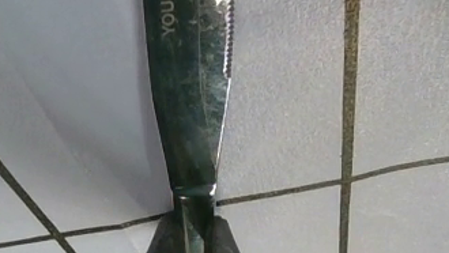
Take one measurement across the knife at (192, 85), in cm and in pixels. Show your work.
Real size ≈ 1.5 cm
Edge pixels: (151, 89), (229, 82)
Apparent size = √((229 − 151)² + (89 − 82)²) = 78 px
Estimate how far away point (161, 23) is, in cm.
9.2
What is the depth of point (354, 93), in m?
0.117
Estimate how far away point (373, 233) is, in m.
0.171
